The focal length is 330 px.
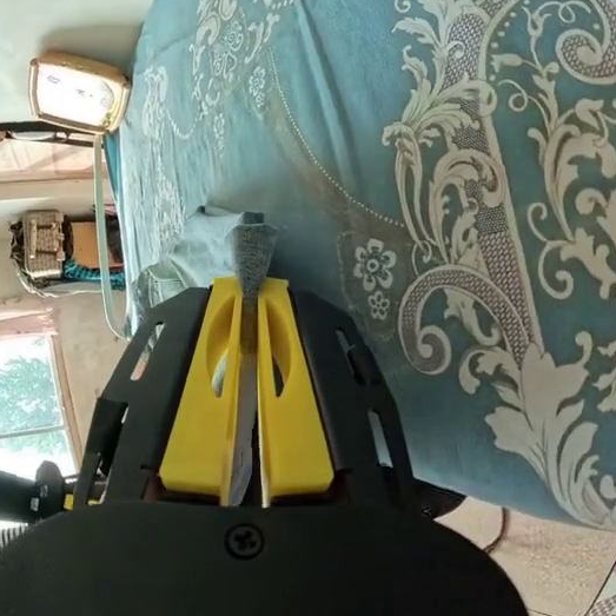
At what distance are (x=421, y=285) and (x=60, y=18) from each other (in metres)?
1.162

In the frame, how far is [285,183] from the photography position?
33.3 cm

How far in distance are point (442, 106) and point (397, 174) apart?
0.059 m

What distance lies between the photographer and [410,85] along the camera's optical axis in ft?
0.659

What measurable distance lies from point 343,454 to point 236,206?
1.343 feet

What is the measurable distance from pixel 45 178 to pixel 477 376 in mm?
2659

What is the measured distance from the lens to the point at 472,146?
7.08 inches

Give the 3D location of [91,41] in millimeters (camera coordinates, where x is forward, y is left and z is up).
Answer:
(685, 658, 861)

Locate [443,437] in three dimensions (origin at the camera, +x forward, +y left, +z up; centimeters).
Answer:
(21.9, -9.8, -9.1)

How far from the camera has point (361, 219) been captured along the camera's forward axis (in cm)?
26.3

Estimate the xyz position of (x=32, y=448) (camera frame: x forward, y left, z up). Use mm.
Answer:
(2667, 2992, -1667)

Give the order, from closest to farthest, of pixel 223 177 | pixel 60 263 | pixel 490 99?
pixel 490 99, pixel 223 177, pixel 60 263

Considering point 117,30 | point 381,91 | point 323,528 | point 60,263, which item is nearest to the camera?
point 323,528

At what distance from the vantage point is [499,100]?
0.512 ft

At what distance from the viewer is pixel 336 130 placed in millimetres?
266

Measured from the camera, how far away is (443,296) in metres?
0.215

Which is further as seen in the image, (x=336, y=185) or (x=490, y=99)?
(x=336, y=185)

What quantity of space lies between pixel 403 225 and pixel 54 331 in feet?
11.712

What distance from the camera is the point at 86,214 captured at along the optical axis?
2.353 m

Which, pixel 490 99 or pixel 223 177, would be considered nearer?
pixel 490 99

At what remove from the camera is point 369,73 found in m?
0.224

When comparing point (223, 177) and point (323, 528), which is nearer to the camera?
point (323, 528)

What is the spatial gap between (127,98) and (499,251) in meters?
1.253
